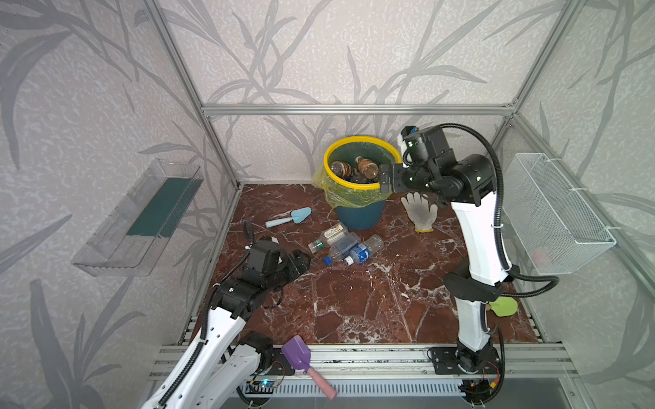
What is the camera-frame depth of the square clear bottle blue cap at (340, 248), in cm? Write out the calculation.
Opposite edges: (324, 263), (356, 234)
Actual size ≈ 16.5 cm
Size in the image = √((356 - 324)² + (263 - 234)²) = 43 px
Focal length ≈ 250 px
Distance = focal length × actual size / size in the image = 250 × 16.5 / 43 = 95.9 cm
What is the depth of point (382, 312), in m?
0.848
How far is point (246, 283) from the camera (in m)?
0.525
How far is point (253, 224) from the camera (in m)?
1.082
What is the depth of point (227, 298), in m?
0.498
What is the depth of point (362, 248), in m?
0.934
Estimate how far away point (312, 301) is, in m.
0.875
